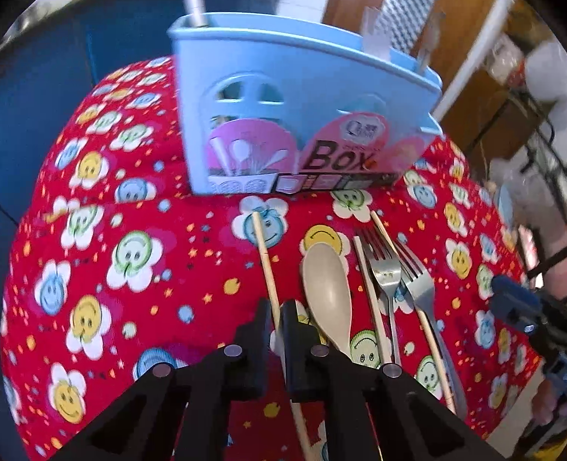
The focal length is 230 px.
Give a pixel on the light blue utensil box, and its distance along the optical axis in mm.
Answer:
(303, 113), 104 mm

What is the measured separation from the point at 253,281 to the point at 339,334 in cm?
5.7

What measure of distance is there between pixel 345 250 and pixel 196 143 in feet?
0.368

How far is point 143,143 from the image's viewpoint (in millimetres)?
166

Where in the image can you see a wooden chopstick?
(265, 251)

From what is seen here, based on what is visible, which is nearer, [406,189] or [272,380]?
[272,380]

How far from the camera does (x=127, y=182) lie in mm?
154

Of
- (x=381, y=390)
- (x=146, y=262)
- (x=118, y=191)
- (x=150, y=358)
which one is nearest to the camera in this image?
(x=381, y=390)

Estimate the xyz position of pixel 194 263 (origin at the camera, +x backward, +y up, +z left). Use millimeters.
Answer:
(-127, -19, 52)

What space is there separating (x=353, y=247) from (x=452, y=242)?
11.1cm

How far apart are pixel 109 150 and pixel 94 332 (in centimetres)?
15.3

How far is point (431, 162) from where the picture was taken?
259 mm

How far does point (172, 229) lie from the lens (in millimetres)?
134

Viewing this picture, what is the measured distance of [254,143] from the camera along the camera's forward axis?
113 millimetres

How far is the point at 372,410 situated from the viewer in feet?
0.189

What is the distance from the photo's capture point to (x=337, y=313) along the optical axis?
120mm

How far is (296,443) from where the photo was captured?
0.281ft

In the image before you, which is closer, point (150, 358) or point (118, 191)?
point (150, 358)

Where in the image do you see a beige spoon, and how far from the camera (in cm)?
[327,285], 12.6 cm

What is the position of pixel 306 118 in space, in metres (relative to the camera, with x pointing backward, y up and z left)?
(-0.108, 0.057, -0.012)
